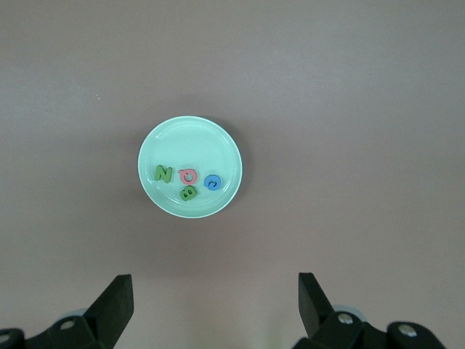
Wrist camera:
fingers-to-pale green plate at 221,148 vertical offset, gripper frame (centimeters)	7 up
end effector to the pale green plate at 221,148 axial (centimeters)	39
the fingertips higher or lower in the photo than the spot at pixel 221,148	lower
